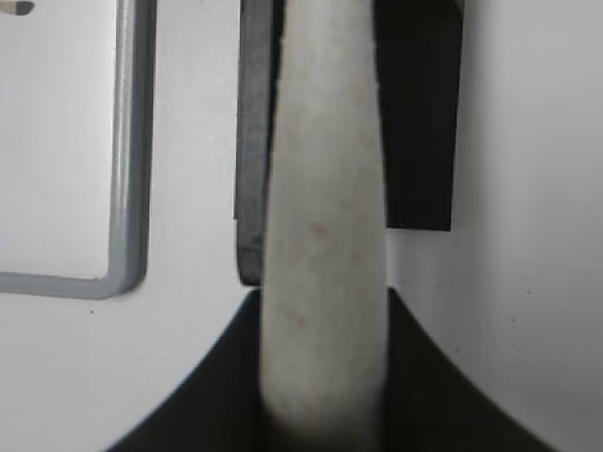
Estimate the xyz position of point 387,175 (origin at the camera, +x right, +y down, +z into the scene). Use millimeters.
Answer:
(30, -18, 210)

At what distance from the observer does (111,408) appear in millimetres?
241

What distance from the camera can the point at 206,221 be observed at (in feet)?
0.745

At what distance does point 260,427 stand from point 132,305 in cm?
15.8

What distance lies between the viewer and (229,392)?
0.083m

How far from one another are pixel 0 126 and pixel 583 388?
23.1 cm

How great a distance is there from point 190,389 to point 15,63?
0.182 m

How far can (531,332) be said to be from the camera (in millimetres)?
216

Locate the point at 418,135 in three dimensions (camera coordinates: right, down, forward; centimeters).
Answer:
(4.0, -3.1, 20.8)

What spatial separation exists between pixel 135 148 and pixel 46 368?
9.4 cm

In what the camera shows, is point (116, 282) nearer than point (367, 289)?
No

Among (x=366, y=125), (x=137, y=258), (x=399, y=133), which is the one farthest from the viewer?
(x=137, y=258)

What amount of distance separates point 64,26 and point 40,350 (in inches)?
4.80

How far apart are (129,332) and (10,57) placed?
109mm

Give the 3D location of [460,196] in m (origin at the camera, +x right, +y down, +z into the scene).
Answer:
(0.057, -0.010, 0.213)

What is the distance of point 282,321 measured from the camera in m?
0.080

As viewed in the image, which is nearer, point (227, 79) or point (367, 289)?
point (367, 289)

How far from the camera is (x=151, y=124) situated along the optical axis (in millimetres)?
226

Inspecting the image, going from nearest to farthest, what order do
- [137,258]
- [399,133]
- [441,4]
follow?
[441,4]
[399,133]
[137,258]

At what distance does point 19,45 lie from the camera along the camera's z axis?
22.2cm

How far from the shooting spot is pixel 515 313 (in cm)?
21.6

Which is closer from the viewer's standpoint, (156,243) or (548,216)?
(548,216)

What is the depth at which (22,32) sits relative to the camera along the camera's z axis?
221 millimetres
